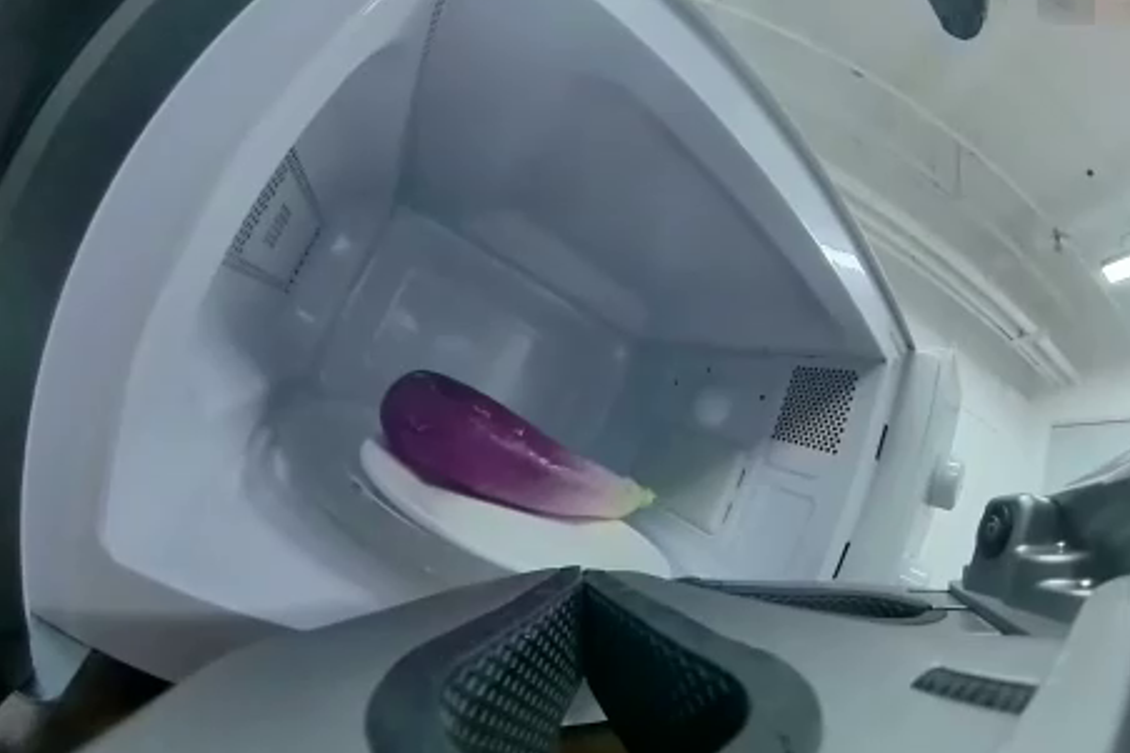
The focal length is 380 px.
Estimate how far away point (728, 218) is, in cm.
15.3
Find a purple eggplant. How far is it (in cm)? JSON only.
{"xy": [453, 436], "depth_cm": 15.2}
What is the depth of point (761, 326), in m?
0.238
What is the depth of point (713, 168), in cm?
12.4
